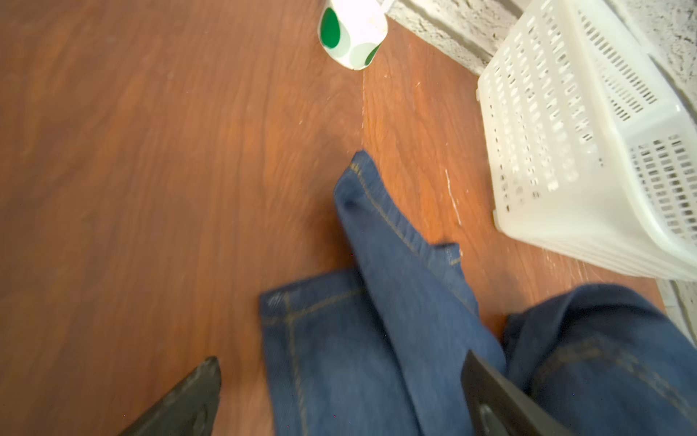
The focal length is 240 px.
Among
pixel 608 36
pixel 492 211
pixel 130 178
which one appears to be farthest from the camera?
pixel 608 36

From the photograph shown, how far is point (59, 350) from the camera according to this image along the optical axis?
96 millimetres

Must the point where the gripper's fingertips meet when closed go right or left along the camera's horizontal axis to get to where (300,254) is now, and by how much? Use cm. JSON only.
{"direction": "left", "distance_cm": 2.5}

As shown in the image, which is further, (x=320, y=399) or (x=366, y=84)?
(x=366, y=84)

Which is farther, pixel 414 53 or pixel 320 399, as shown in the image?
pixel 414 53

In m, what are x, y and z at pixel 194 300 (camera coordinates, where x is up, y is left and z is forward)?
(-0.034, 0.073, 0.120)

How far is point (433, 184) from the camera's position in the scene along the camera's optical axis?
0.226 meters

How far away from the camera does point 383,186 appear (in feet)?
0.590

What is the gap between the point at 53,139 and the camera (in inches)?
4.44

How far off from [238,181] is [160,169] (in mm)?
38

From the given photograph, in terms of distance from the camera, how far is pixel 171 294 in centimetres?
11.7

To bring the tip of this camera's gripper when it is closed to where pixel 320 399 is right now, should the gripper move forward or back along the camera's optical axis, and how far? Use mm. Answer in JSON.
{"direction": "forward", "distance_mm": 35}

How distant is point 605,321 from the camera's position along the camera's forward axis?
14.2 centimetres

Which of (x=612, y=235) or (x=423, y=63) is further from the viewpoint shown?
(x=423, y=63)

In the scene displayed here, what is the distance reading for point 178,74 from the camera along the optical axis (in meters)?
0.147

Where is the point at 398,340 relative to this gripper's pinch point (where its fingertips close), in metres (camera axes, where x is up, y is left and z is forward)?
(-0.010, -0.033, 0.046)

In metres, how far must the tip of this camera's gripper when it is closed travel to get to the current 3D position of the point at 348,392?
0.056

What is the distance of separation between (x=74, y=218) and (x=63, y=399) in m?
0.068

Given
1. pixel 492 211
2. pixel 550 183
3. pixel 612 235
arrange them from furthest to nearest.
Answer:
pixel 492 211 > pixel 550 183 > pixel 612 235

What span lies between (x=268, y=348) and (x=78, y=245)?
0.313 ft

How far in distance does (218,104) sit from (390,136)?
13.6 cm

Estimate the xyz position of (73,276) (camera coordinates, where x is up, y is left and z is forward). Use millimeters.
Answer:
(-20, 115, 104)

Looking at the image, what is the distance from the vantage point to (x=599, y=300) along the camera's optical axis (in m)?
0.151

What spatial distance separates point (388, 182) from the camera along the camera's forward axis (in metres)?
0.201

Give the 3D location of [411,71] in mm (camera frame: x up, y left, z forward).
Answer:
(153, -73, 259)

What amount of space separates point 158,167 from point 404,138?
18.7 centimetres

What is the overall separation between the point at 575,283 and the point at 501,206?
16.0 centimetres
